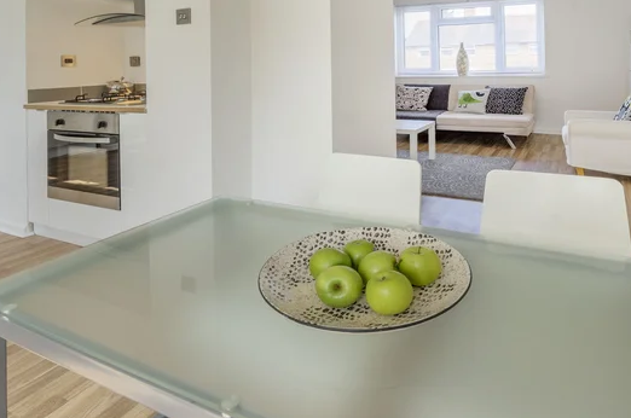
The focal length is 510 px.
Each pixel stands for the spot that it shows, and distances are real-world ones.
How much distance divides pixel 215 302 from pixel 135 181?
2207 millimetres

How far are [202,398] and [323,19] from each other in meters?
2.87

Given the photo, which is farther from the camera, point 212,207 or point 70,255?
point 212,207

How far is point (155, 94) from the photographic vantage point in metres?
2.80

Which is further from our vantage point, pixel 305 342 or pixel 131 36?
pixel 131 36

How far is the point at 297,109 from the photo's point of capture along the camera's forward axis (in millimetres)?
3124

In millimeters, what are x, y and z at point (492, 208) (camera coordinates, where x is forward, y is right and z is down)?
(1442, 510, -2)

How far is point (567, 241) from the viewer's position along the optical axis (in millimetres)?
1338

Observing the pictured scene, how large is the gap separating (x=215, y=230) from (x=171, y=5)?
1.72 meters

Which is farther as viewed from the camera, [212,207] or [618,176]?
[618,176]

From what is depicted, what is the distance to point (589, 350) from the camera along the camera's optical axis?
761 millimetres

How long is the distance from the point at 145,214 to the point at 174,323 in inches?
87.2

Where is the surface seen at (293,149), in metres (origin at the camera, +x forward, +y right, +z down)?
(3.15, -0.14, -0.37)

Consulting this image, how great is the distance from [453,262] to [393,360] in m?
0.34

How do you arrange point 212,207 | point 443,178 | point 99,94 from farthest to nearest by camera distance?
point 443,178 → point 99,94 → point 212,207

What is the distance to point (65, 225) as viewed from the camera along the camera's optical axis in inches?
131

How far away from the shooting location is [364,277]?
0.92 m

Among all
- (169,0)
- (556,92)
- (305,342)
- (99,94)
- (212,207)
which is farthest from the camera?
(556,92)

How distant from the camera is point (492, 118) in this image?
6.75m

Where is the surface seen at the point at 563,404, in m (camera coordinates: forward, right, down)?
(0.64, 0.32, 0.25)

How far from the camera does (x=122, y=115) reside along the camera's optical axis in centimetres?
295

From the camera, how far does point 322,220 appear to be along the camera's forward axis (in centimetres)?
145

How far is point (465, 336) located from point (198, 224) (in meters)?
0.89
